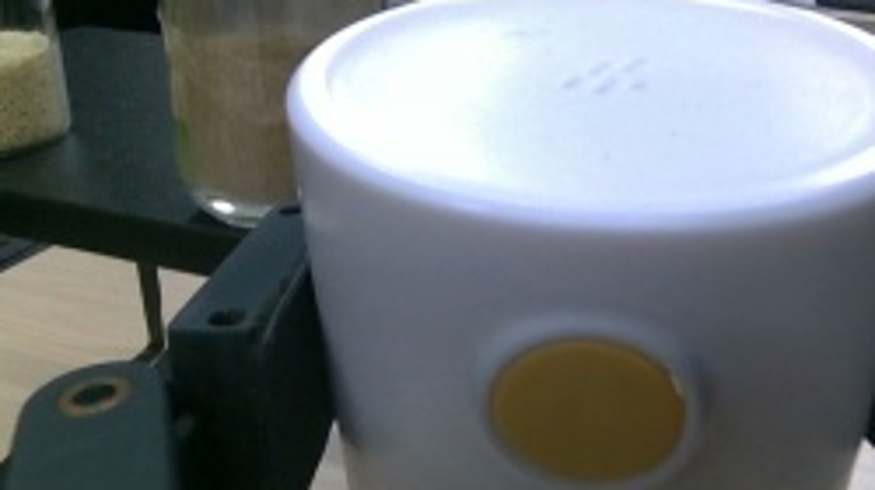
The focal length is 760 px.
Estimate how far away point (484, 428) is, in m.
0.06
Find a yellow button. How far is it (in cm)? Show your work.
Position in the image: (586, 404)
Edge pixels: (491, 411), (684, 411)
Span in the image = 684 - 491 = 193 px
Physical span ≈ 1.5 cm
Depth = focal length × physical span / span in the image = 760 × 1.5 / 193 = 5.9 cm
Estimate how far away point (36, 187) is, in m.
0.22
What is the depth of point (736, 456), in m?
0.06
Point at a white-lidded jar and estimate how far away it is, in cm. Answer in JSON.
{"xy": [617, 152], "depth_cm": 6.0}
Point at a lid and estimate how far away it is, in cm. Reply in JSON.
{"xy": [607, 96], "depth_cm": 6.9}
